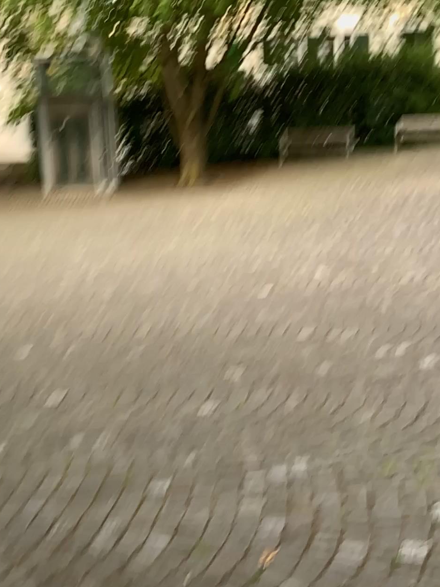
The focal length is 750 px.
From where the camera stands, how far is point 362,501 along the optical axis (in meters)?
3.02

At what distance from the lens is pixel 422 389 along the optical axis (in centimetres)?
414

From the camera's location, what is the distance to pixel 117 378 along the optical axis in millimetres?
4864

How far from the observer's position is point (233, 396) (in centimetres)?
435

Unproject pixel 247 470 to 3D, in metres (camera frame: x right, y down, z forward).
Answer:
(0.13, 0.81, 3.41)

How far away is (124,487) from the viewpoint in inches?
132

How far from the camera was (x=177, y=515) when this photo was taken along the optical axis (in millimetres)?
3081

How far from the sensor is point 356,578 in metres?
2.55

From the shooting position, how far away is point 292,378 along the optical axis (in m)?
4.53

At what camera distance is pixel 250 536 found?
2876 millimetres
